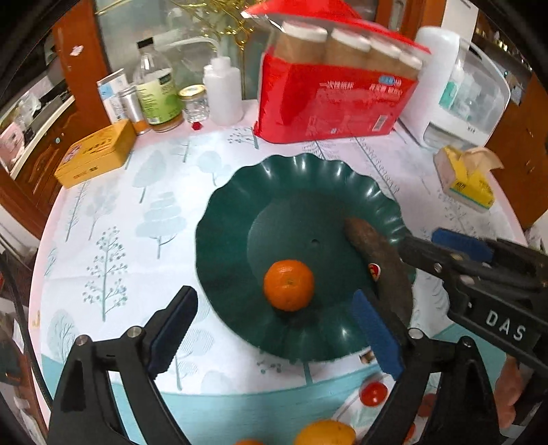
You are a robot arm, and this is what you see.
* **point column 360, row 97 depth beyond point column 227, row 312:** 7.3 cm.
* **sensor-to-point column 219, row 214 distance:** 22.6 cm.
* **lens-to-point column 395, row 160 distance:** 31.9 cm.
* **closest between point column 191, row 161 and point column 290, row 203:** Point column 290, row 203.
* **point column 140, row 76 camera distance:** 23.5 cm.
